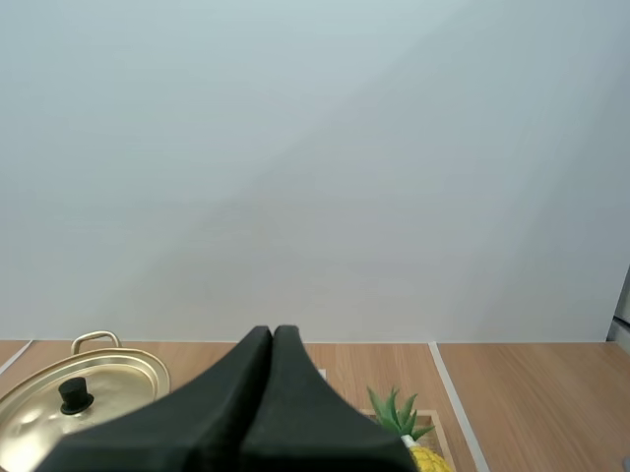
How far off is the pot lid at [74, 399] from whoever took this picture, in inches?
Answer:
about 14.0in
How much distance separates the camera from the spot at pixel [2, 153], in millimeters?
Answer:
about 473mm
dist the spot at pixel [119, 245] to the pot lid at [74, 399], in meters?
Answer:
about 0.225m
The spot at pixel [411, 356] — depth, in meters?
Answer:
about 0.542m
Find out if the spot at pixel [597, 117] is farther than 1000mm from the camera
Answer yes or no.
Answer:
no
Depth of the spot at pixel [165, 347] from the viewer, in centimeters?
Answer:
about 57.1cm
